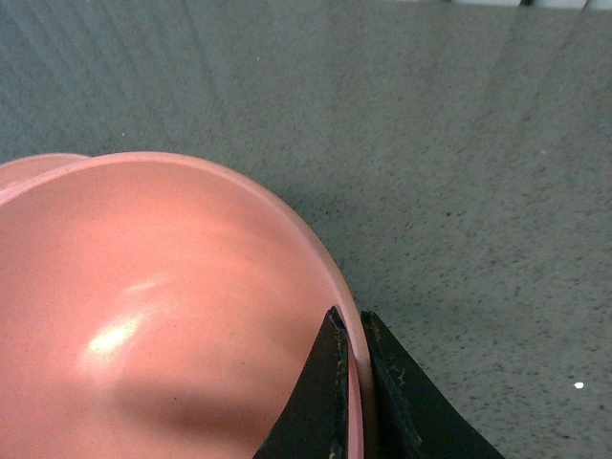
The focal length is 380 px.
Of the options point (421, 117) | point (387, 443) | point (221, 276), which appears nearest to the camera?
point (387, 443)

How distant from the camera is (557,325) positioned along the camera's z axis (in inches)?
9.18

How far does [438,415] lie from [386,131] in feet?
0.981

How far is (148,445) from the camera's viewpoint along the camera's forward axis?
0.433 feet

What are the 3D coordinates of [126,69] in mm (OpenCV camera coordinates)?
(-203, -185, 425)

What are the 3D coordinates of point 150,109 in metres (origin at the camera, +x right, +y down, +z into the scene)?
(-0.158, -0.126, 0.384)

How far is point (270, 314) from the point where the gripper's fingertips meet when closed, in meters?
0.038

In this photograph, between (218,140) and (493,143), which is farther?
(218,140)

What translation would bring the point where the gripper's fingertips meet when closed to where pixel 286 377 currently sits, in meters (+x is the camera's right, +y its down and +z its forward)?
(-0.015, 0.026, 0.028)

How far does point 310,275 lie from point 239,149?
0.856 ft

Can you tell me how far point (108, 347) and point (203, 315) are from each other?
0.125ft

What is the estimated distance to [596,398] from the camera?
21.1cm

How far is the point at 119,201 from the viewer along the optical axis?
123 mm

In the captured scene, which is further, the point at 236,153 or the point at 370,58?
the point at 370,58

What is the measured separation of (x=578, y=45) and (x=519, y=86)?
0.083m

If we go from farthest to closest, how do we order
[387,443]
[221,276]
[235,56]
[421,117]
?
[235,56] > [421,117] > [221,276] > [387,443]

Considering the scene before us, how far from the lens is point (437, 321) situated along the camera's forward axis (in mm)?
243

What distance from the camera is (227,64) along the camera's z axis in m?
0.409

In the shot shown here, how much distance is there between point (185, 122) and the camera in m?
0.367

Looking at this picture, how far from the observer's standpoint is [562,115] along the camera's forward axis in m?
0.321

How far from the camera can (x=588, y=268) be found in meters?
0.250

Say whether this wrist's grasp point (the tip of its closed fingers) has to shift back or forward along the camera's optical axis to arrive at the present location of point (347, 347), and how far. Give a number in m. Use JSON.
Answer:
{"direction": "back", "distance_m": 0.018}

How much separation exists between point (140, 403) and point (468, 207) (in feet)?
0.812

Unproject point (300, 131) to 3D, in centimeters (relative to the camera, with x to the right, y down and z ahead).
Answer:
(-0.5, -9.3, 34.4)

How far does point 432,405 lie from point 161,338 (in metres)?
0.107

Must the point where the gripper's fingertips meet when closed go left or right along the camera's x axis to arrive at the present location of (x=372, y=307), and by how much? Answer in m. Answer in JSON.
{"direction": "right", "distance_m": 0.036}
